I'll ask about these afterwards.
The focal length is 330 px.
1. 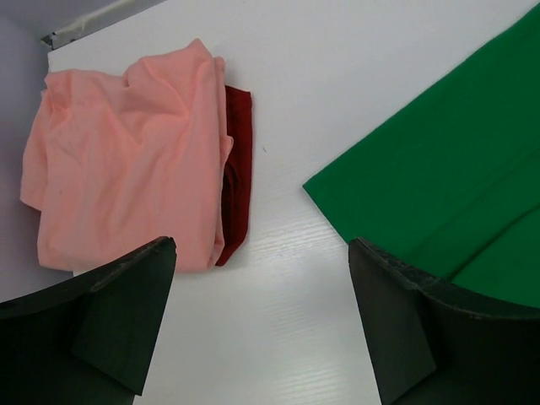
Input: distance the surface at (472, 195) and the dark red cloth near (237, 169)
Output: Approximately 238 mm.
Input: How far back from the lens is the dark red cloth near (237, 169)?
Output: Approximately 366 mm.
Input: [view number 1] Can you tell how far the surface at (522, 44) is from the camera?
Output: Approximately 319 mm.
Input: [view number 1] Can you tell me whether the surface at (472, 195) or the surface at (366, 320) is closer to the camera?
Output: The surface at (366, 320).
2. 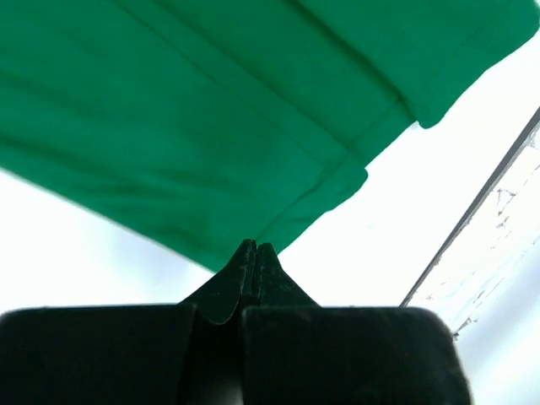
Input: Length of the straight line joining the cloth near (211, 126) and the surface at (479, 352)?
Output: Approximately 429 mm.
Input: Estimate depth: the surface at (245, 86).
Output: Approximately 167 mm.
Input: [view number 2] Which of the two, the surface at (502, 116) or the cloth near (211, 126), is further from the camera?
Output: The surface at (502, 116).
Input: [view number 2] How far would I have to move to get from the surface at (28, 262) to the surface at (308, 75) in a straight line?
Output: Approximately 202 mm.
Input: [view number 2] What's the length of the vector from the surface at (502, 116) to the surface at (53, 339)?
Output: Approximately 259 mm.
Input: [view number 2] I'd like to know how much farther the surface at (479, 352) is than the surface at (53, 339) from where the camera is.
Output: Approximately 371 mm.
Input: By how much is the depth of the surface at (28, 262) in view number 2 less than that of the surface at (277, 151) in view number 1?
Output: 168 mm.
